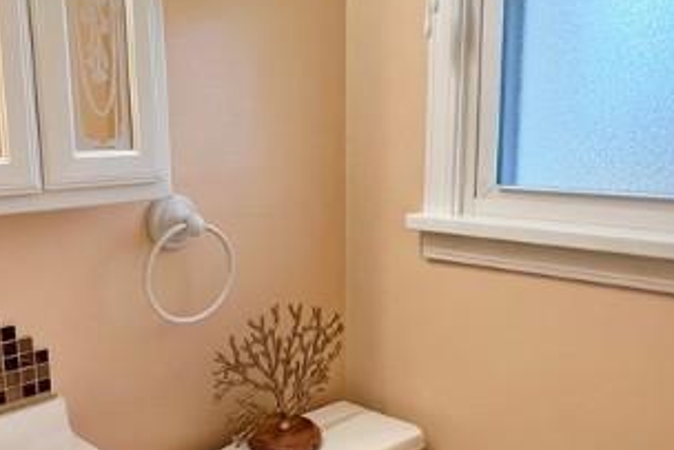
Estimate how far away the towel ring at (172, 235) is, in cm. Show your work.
Edges: (184, 196), (184, 328)
True size ≈ 21.6 cm
Size in the image = 328 − 196 = 132 px
Focal length ≈ 680 px
Depth = focal length × true size / size in the image = 680 × 21.6 / 132 = 111.3 cm
